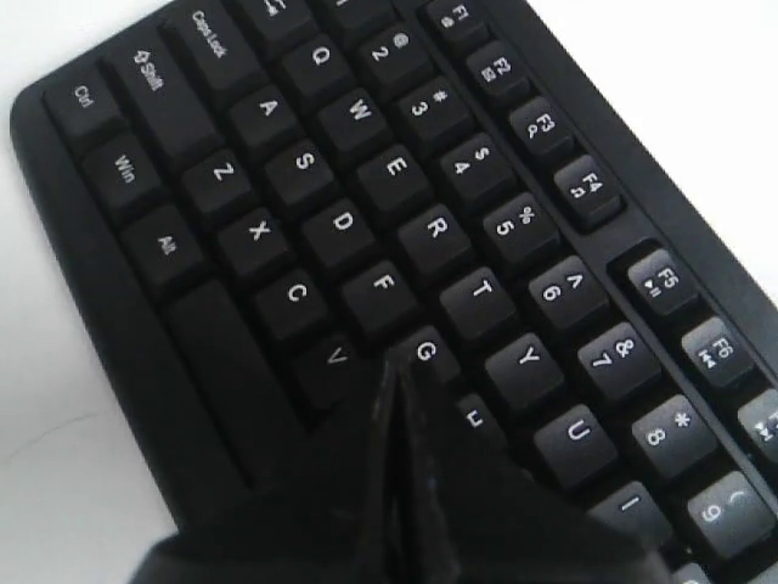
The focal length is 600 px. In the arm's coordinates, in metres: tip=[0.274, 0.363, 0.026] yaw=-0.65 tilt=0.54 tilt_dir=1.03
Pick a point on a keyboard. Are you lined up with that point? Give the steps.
Keyboard: pixel (285, 191)
Where the gripper would land: (397, 428)
Offset right in the image ≈ -0.029 m
Offset up in the image ≈ 0.057 m
Image right, in the arm's axes = (cos(yaw), sin(yaw)) = (cos(-0.65), sin(-0.65)) = (0.796, -0.605)
Image up, in the arm's axes = (-sin(yaw), cos(yaw)) = (0.605, 0.796)
Move = offset right · image right + offset up · image up = -0.029 · (0.796, -0.605) + 0.057 · (0.605, 0.796) = (0.011, 0.063) m
Target = tip + move = (0.274, 0.363) + (0.011, 0.063) = (0.285, 0.426) m
Length of the move = √(0.011² + 0.063²) = 0.064 m
Lined up (within 0.02 m)? 0.064 ≥ 0.02, so no
